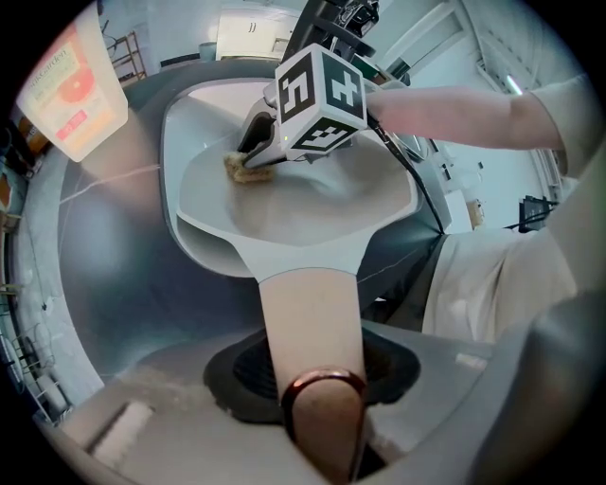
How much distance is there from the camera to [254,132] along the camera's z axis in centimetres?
16.2
